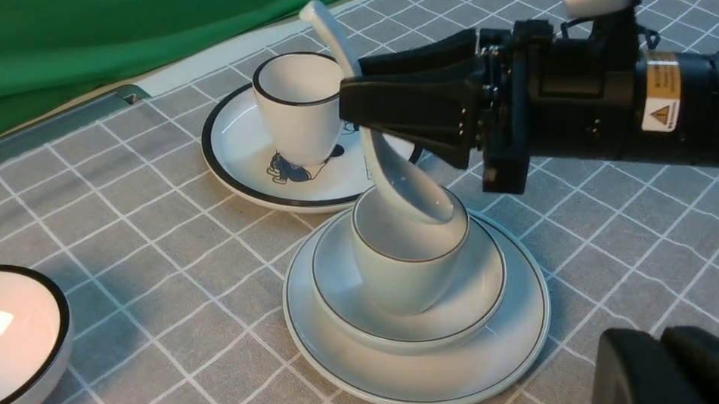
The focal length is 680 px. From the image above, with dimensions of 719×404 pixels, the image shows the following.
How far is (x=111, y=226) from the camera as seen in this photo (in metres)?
0.538

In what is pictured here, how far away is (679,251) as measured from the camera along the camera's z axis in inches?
20.64

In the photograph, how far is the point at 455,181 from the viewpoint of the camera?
1.911ft

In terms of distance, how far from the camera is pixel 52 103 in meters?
0.636

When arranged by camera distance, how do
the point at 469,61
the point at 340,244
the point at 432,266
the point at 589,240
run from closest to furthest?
the point at 469,61
the point at 432,266
the point at 340,244
the point at 589,240

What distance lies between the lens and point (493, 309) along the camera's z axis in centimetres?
42.1

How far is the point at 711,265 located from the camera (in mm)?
512

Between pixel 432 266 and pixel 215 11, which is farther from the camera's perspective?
pixel 215 11

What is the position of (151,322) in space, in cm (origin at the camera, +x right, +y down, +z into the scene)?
(-14.1, 8.2, 47.1)

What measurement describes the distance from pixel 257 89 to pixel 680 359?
45.9 cm

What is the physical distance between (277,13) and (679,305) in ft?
1.699

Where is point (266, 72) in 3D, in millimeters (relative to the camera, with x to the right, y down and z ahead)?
(-74, -103, 548)

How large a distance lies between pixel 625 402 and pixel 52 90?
0.633 metres

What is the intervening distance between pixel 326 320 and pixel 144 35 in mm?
375

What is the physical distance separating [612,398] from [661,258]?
45.5 centimetres

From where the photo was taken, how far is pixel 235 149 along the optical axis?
0.587 metres

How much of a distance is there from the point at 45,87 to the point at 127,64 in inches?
3.04

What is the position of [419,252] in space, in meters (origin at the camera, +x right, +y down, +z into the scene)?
(0.037, 0.031, 0.419)

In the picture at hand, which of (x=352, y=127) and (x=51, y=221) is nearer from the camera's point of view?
(x=51, y=221)

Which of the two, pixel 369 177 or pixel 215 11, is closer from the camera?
pixel 369 177

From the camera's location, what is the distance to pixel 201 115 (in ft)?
2.106

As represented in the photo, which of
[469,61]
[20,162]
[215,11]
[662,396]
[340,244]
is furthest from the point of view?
[215,11]

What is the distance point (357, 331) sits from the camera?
411 millimetres
